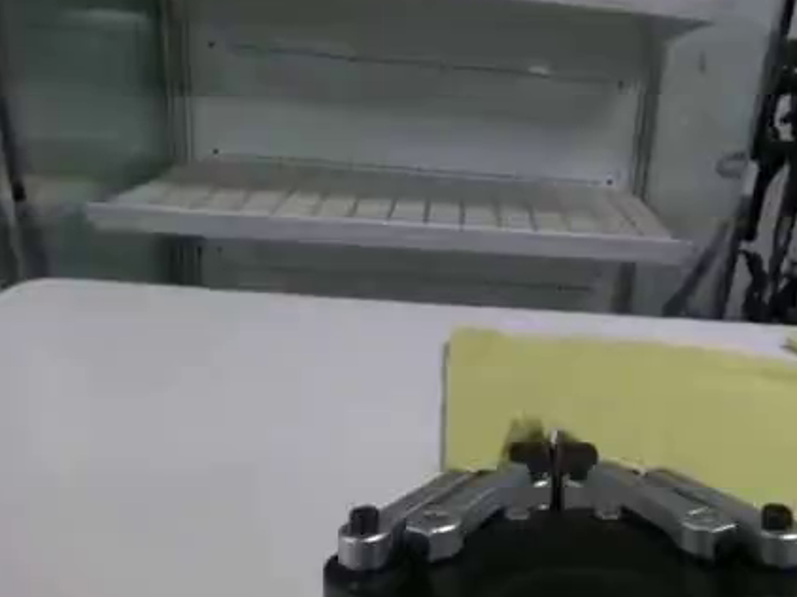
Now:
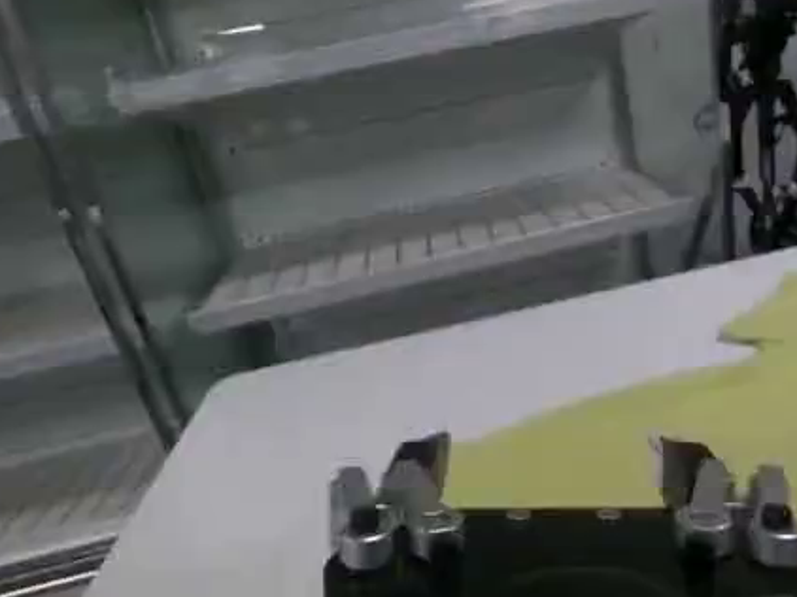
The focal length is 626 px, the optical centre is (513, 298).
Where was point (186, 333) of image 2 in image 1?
[77, 223]
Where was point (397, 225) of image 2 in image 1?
[369, 180]
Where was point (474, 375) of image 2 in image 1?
[347, 369]
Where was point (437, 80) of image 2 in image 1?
[458, 37]
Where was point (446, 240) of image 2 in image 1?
[415, 211]
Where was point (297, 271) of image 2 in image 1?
[239, 194]
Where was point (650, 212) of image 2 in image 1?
[650, 244]
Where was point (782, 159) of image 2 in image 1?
out of view
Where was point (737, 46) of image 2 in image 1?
[786, 97]
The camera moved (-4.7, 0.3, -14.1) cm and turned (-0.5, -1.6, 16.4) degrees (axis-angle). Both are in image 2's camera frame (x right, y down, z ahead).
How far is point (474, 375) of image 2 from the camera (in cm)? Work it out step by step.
In image 1: (347, 369)
Lens distortion: small
With the camera's turn undone = (347, 369) rotated by (0.5, 1.6, -16.4) degrees = (391, 404)
Parallax in x = 391 - 474 = -83 px
Pixels from centre = 391 - 513 = -122 px
Depth = (focal length * move right - pixels from centre * move ahead) / parallax = (626 * (-4.7) - (-122) * (-14.1)) / (-83) = (-2942.2 - 1720.2) / (-83) = -4662.4 / (-83) = 56.2 cm
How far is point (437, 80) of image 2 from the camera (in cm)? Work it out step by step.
In image 1: (458, 37)
Lens distortion: small
With the camera's turn undone = (458, 37) rotated by (0.5, 1.6, -16.4) degrees = (403, 55)
Parallax in x = 403 - 437 = -34 px
Pixels from centre = 403 - 513 = -110 px
Depth = (focal length * move right - pixels from centre * move ahead) / parallax = (626 * (-4.7) - (-110) * (-14.1)) / (-34) = (-2942.2 - 1551) / (-34) = -4493.2 / (-34) = 132.2 cm
